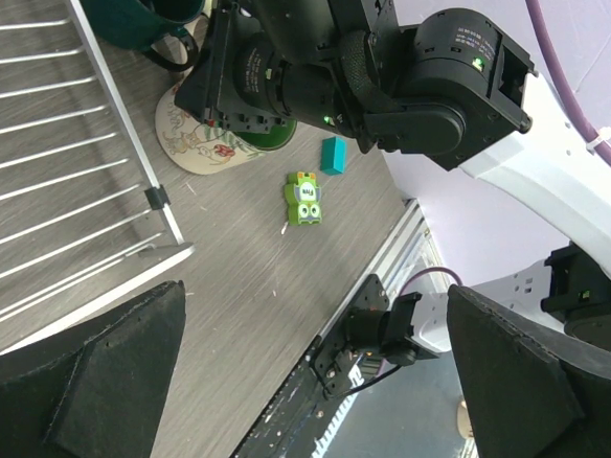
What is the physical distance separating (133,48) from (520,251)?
0.710 m

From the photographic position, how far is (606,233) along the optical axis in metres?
0.302

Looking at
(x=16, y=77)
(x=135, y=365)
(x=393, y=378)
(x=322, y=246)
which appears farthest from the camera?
(x=393, y=378)

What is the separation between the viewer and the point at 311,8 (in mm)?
242

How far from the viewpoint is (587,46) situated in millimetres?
583

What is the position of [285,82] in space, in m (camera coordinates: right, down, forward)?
(-0.013, -0.098, 0.303)

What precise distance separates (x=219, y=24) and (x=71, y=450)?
308mm

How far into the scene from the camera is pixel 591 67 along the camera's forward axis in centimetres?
59.4

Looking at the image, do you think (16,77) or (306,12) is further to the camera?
(16,77)

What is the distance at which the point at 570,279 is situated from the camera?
0.384m

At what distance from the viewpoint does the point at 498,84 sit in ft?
0.829

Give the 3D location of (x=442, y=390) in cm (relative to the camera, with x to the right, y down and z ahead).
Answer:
(27.5, 32.5, 89.3)

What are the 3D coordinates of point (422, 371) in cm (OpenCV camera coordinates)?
(22.0, 26.9, 83.7)

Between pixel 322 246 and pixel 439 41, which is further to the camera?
pixel 322 246

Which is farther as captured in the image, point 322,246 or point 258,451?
point 322,246

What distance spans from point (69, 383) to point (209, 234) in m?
0.437

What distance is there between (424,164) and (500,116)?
0.593 m

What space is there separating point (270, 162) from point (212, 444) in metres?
0.343

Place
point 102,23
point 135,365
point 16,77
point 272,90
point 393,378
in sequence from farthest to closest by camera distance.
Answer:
point 393,378, point 102,23, point 16,77, point 272,90, point 135,365

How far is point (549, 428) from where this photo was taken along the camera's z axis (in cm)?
7.9

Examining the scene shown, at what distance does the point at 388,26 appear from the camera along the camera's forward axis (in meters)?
0.265

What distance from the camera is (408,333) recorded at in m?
0.559

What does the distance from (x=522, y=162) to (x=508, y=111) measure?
4.2 centimetres
